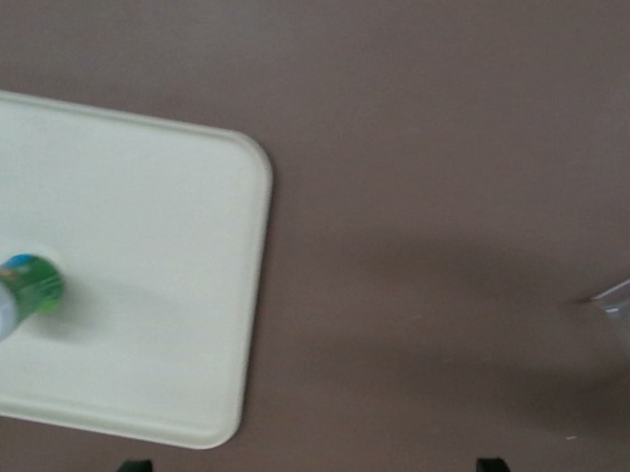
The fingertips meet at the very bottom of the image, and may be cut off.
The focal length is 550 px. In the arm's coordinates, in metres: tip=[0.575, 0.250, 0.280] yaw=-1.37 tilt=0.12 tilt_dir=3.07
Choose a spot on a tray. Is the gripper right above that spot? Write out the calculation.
Tray: pixel (161, 218)
Going straight down, the gripper lands at: (352, 256)
Gap right in the image ≈ -0.148 m
Gap up in the image ≈ 0.034 m
Image right, in the arm's axes = (cos(yaw), sin(yaw)) = (cos(-1.37), sin(-1.37)) = (0.199, -0.980)
Image up, in the arm's axes = (-sin(yaw), cos(yaw)) = (0.980, 0.199)
Move = gap right × image right + gap up × image up = -0.148 × (0.199, -0.980) + 0.034 × (0.980, 0.199) = (0.004, 0.152) m
New position = tip + move = (0.575, 0.250) + (0.004, 0.152) = (0.579, 0.402) m
Distance to move = √(0.004² + 0.152²) = 0.152 m
Lined up (within 0.02 m)? 0.152 ≥ 0.02, so no
